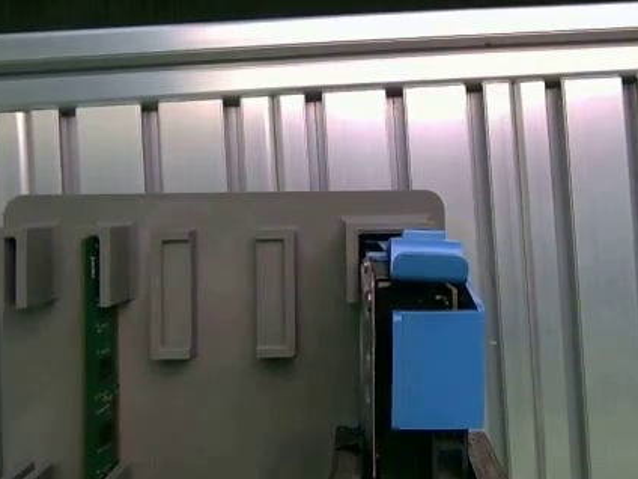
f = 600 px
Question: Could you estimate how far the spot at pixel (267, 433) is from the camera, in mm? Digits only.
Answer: 289

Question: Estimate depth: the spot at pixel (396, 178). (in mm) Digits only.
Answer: 290

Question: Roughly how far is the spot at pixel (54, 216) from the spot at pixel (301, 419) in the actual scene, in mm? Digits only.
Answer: 150

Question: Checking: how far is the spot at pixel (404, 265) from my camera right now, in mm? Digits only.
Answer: 131

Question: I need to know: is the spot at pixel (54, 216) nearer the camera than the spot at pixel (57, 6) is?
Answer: Yes.

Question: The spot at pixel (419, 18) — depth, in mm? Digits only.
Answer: 284

